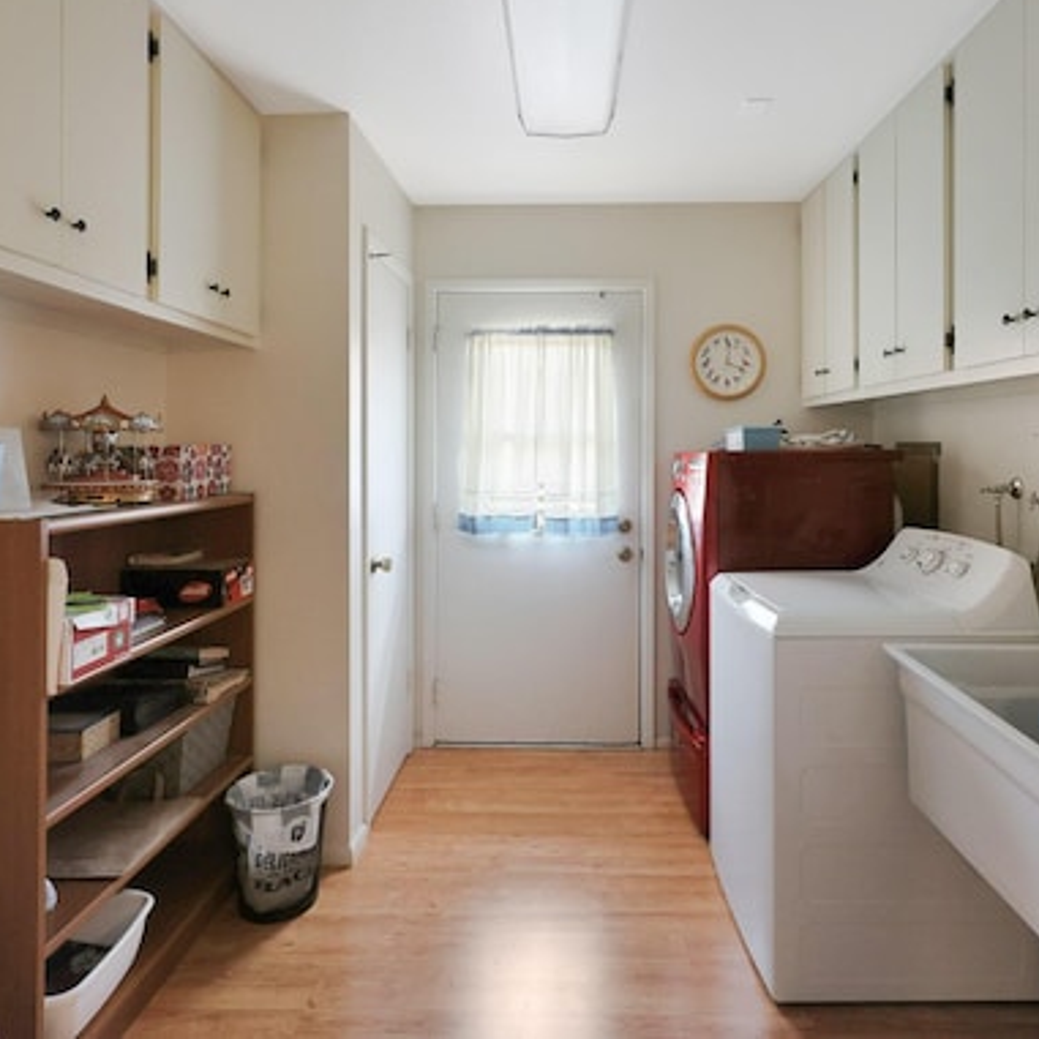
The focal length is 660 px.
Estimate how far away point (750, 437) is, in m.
2.311
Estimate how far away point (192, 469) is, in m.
1.828
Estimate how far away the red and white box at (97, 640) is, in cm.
139.5
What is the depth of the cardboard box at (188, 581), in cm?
189.1
